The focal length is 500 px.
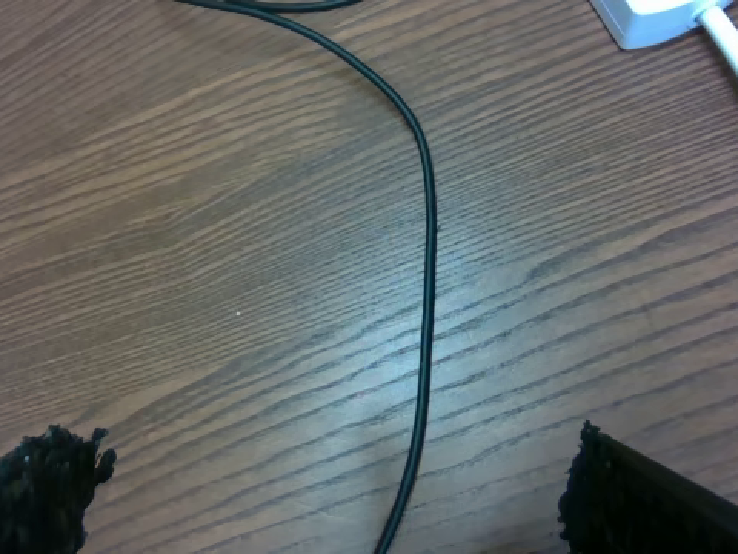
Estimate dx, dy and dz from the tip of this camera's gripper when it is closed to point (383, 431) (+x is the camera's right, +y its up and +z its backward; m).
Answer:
(0.013, -0.033, -0.124)

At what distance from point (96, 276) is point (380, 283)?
162 mm

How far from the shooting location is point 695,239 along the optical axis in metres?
0.21

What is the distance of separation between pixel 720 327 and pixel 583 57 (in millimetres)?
134

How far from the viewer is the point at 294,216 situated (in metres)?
0.25

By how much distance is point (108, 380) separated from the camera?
25.2 cm

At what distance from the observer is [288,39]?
28.2cm

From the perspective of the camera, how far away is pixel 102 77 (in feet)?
1.01

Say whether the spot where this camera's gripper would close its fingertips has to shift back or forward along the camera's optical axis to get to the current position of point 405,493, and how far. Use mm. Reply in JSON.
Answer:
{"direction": "forward", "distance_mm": 113}

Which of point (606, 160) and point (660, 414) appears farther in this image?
point (606, 160)

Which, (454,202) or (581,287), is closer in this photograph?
(581,287)

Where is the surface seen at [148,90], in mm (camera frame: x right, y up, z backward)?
(-135, 115, -295)

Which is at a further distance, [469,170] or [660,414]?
[469,170]

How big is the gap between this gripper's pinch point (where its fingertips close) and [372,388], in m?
0.13

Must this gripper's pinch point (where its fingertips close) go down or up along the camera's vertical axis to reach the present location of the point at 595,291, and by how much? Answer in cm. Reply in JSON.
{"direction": "up", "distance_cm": 2.8}

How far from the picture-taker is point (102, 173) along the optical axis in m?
0.29

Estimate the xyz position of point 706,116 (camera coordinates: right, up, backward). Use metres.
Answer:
(0.145, 0.070, -0.224)

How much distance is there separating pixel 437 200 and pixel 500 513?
0.14 meters

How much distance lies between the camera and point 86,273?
0.27m

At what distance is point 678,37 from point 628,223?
0.09 metres

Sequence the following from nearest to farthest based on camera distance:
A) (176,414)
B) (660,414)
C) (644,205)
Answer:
(660,414) → (644,205) → (176,414)

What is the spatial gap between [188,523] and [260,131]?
0.660 feet

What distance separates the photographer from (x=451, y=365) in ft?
0.72

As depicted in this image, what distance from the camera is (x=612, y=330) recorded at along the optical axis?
0.21 m

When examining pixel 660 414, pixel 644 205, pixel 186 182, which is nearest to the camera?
pixel 660 414

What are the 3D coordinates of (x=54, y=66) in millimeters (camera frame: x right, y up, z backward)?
(-211, 141, -318)

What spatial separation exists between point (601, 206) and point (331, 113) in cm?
14.0
